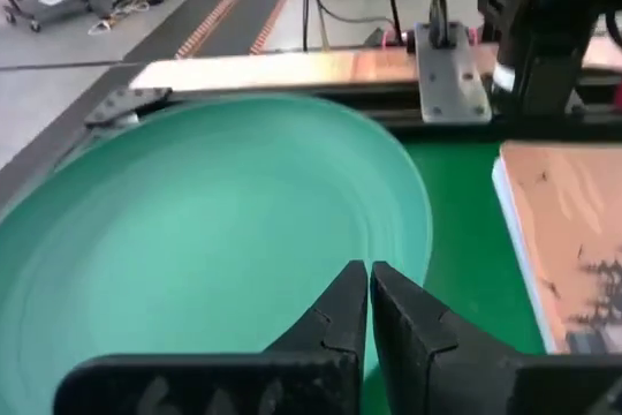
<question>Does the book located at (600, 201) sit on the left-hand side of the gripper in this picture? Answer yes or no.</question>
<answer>no</answer>
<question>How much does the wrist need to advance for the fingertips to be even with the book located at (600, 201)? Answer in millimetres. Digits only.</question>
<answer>110</answer>
